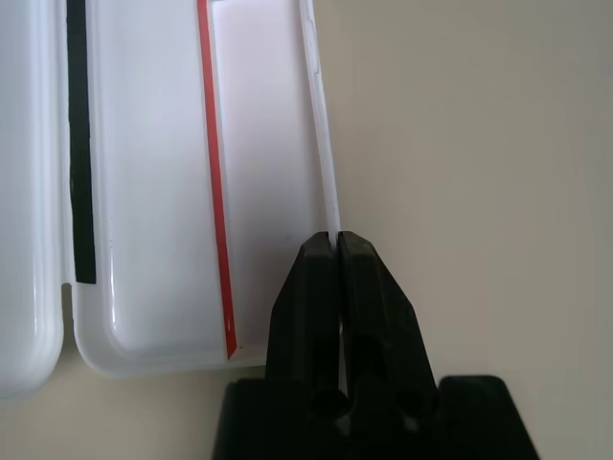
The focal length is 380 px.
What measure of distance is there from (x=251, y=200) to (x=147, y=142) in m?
0.042

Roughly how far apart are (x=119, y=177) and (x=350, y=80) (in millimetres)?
90

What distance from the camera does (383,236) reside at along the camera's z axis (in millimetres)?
129

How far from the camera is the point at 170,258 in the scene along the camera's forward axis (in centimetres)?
12.4

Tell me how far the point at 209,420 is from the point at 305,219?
0.235 ft

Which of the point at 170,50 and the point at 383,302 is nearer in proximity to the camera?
the point at 383,302

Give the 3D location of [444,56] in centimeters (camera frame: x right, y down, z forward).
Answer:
(5.2, -6.6, 14.2)

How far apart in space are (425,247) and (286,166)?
0.054 meters

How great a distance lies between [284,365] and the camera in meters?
0.070

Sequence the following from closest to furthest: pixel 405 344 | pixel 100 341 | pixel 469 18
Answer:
1. pixel 405 344
2. pixel 100 341
3. pixel 469 18

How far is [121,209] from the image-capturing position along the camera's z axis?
0.126 meters

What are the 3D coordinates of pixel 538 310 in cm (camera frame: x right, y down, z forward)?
(7.6, 2.6, 12.3)

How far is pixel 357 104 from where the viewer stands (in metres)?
0.140

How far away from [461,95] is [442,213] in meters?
0.046

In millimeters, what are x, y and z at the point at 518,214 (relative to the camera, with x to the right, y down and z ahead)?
(73, -6, 130)

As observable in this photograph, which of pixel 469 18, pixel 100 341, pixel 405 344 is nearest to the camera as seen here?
pixel 405 344

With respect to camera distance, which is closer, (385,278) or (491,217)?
(385,278)

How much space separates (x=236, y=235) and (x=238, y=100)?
0.049 meters

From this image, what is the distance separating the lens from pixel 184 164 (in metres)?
0.129

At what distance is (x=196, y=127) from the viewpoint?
132mm

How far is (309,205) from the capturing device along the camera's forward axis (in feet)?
0.414

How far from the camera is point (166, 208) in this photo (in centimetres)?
12.7
